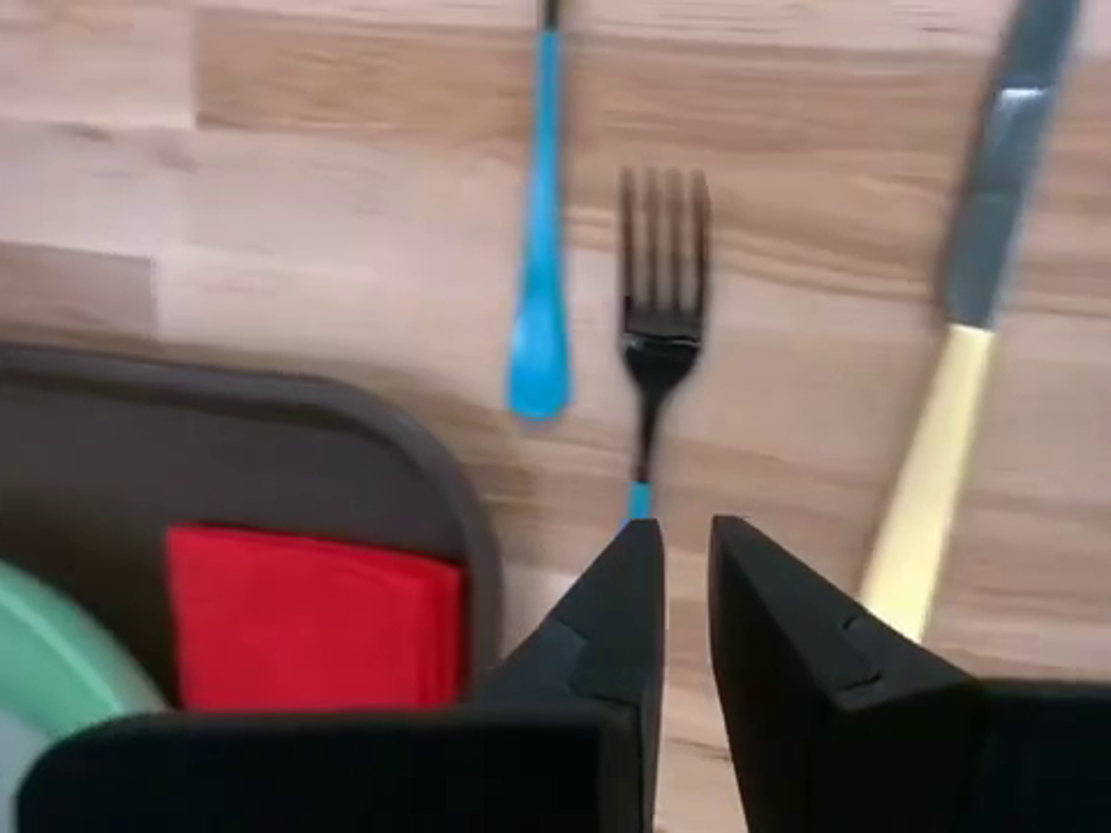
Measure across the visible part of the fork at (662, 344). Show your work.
Physical size ≈ 2.4 cm
Edge pixels: (621, 344), (702, 344)
Size in pixels = 702 - 621 = 81 px
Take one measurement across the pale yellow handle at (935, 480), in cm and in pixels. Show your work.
Physical size ≈ 1.6 cm
Edge pixels: (900, 471), (960, 487)
Size in pixels = sqrt((960 - 900)^2 + (487 - 471)^2) = 62 px
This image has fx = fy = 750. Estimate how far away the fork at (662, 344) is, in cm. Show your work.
Distance = focal length * physical size / size in pixels = 750 * 2.4 / 81 = 22.2 cm
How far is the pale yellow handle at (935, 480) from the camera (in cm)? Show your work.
Distance = focal length * physical size / size in pixels = 750 * 1.6 / 62 = 19.4 cm
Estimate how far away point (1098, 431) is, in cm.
19.8
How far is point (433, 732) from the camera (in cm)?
3.4
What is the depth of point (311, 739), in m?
0.034
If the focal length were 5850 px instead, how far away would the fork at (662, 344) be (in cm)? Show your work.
Distance = focal length * physical size / size in pixels = 5850 * 2.4 / 81 = 173.3 cm
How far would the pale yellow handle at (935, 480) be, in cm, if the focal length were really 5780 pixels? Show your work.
Distance = focal length * physical size / size in pixels = 5780 * 1.6 / 62 = 149.2 cm
